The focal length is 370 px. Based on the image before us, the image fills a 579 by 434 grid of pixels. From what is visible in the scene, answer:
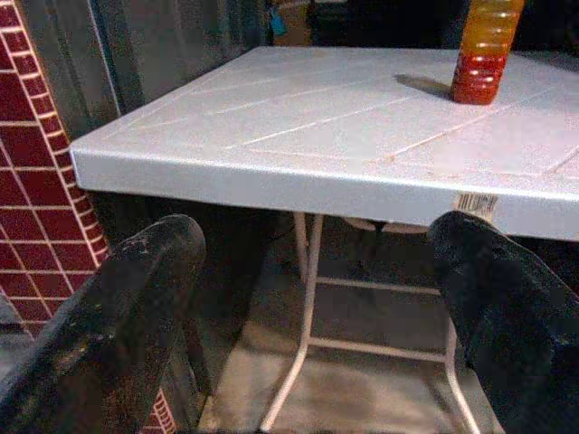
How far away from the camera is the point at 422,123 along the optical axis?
1.419 ft

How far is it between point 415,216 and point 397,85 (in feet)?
1.18

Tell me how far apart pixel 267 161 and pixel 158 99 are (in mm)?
272

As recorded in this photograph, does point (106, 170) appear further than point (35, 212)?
No

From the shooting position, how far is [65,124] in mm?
357

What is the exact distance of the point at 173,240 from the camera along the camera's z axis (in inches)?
3.31

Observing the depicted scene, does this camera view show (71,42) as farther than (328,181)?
Yes

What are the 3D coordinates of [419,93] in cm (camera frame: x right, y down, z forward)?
(18.4, -17.9, 54.4)

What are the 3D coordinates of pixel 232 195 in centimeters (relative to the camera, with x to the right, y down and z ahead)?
(-5.4, -1.7, 32.6)

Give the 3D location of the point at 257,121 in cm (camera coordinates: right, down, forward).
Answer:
(-4.3, -10.9, 43.1)

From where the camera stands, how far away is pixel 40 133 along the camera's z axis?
0.34 m

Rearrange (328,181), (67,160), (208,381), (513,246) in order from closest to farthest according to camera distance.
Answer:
1. (513,246)
2. (328,181)
3. (67,160)
4. (208,381)

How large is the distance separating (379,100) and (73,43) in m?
0.37

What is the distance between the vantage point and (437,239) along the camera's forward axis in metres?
0.10

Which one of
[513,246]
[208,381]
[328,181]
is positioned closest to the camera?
[513,246]

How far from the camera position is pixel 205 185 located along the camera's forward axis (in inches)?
12.92

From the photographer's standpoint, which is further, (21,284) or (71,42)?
(21,284)

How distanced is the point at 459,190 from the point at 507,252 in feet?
0.77

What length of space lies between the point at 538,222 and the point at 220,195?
0.26m

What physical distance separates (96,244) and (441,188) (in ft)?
1.19

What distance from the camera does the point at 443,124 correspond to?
43.0 centimetres

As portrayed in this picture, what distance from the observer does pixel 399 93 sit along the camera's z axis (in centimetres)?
54.4

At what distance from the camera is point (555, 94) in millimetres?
547
